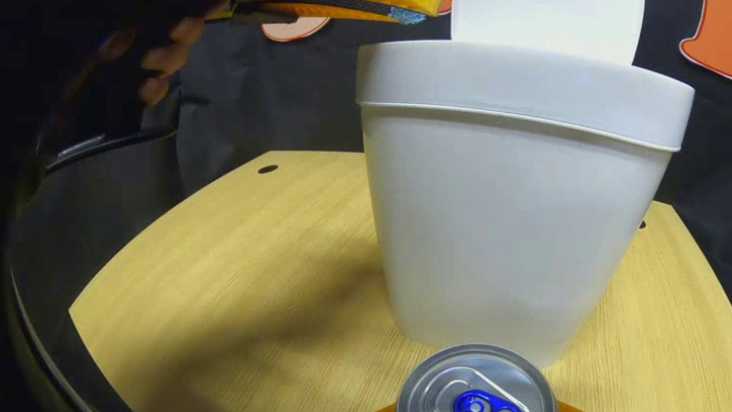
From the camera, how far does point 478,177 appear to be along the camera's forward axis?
0.15 metres

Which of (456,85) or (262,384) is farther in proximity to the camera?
(262,384)

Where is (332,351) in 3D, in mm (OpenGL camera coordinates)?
(-39, -145, -263)

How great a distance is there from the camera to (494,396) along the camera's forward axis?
3.56 inches

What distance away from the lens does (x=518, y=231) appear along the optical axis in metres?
0.15

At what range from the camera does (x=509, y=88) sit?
0.12 metres

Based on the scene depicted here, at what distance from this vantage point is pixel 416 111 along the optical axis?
147 millimetres

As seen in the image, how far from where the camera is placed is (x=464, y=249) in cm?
17.4

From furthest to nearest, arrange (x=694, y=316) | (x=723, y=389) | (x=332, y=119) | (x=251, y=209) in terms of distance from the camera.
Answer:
(x=332, y=119)
(x=251, y=209)
(x=694, y=316)
(x=723, y=389)

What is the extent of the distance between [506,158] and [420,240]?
0.256 feet

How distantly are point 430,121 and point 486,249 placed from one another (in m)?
0.09

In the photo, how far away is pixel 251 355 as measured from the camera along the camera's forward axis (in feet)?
0.89

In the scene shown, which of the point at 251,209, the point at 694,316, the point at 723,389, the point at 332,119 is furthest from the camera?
the point at 332,119

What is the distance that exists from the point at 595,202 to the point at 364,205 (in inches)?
15.65

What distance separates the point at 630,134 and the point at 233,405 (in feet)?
1.17

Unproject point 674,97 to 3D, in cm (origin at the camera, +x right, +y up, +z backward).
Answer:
(12.2, 6.8, -8.3)

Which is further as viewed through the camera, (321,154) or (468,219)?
(321,154)

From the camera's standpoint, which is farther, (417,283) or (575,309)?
(417,283)

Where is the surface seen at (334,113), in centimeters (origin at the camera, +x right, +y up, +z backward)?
(-8.5, 23.9, -70.0)

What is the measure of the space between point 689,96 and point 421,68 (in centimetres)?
12.8

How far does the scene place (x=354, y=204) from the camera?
20.17 inches

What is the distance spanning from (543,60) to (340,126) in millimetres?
639

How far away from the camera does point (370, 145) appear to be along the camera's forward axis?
0.18 metres
